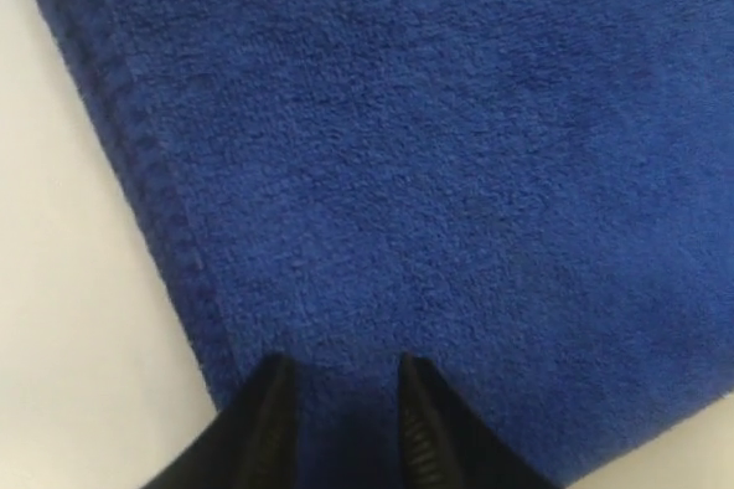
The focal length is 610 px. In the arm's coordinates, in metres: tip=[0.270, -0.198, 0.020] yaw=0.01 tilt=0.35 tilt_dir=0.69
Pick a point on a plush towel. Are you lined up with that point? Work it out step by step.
Plush towel: pixel (468, 169)
Spot straight below the gripper: (343, 403)
Error right in the picture: about 0.027 m
Error up in the picture: about 0.046 m
Picture right, in the arm's axes = (cos(yaw), sin(yaw)) = (cos(0.01), sin(0.01)) = (1.000, 0.010)
Picture up, in the arm's axes = (-sin(yaw), cos(yaw)) = (-0.010, 1.000)
Move = error right * picture right + error up * picture up = 0.027 * (1.000, 0.010) + 0.046 * (-0.010, 1.000) = (0.027, 0.046) m
Goal = tip + move = (0.270, -0.198) + (0.027, 0.046) = (0.297, -0.152) m
Distance to move = sqrt(0.027^2 + 0.046^2) = 0.053 m
Lined up (within 0.02 m)? 0.053 >= 0.02, so no
